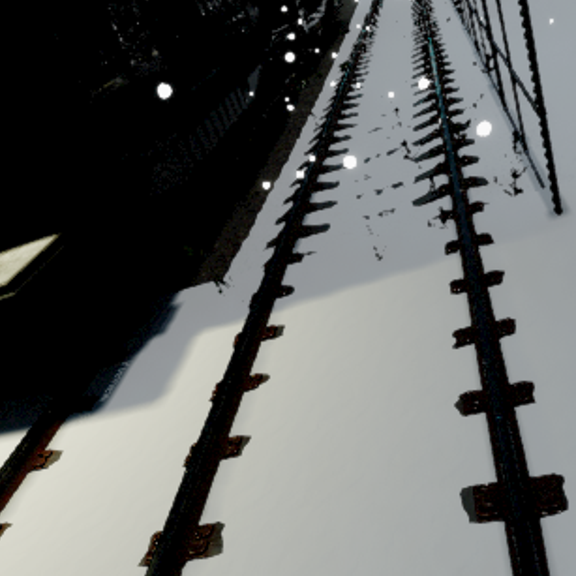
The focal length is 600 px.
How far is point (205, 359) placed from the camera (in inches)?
226

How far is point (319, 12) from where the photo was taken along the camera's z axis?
23962mm

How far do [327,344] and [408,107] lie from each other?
7.21m

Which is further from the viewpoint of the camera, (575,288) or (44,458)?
(44,458)

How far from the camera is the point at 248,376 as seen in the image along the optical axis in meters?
5.12

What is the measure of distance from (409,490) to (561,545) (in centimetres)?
89

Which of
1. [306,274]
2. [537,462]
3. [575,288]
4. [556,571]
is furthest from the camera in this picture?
[306,274]

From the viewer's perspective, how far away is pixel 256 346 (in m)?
5.54

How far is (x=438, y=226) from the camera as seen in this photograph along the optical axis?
20.7 ft

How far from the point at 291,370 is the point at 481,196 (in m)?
3.18

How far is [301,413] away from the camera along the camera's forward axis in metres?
4.47

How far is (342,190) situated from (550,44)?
6258mm

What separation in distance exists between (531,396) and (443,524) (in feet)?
3.41

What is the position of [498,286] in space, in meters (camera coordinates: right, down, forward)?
(1.75, 0.00, 4.92)

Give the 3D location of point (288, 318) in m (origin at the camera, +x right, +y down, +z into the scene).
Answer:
(0.02, 0.31, 5.82)

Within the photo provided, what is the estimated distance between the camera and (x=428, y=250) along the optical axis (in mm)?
5909

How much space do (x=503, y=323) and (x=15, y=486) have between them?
4170 millimetres

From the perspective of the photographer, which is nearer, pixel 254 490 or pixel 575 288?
pixel 254 490

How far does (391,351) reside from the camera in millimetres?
4689

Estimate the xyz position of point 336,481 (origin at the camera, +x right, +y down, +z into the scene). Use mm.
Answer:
(316, 1233, 3712)

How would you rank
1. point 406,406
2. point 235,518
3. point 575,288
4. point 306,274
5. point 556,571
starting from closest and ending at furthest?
point 556,571 → point 235,518 → point 406,406 → point 575,288 → point 306,274

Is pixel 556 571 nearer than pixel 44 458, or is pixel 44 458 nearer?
pixel 556 571

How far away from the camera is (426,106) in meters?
10.7
